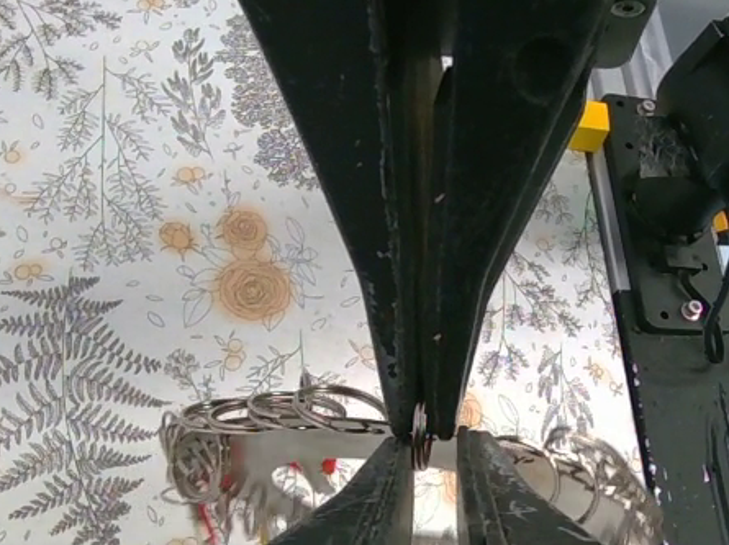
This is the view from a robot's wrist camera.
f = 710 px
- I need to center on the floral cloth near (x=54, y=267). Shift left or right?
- I'm going with left.
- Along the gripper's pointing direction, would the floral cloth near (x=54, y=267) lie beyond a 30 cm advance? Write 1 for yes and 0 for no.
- 0
